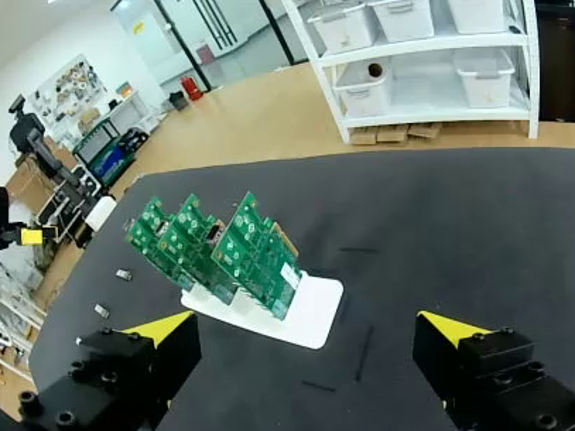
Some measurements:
Find the distance between pixel [161, 50] and pixel [252, 232].
A: 13.94 metres
B: 6.89 metres
C: 4.84 metres
D: 9.80 metres
Answer:
C: 4.84 metres
Guess how far pixel [444, 125] is from the lens.
A: 1.51 metres
B: 2.31 metres
Answer:
A: 1.51 metres
What's the distance from my viewpoint to pixel [245, 139]?
A: 2.44 metres
B: 4.99 metres
Answer:
A: 2.44 metres
Compute the depth of pixel [160, 279] in camera coordinates.
A: 0.47 metres
B: 0.32 metres
Answer:
A: 0.47 metres
depth from camera for pixel [161, 50]
A: 3.84 metres
B: 6.06 metres
C: 2.44 metres
Answer:
A: 3.84 metres
which is nearer, pixel [125, 47] or pixel [379, 163]
A: pixel [379, 163]
B: pixel [125, 47]
Answer:
A: pixel [379, 163]
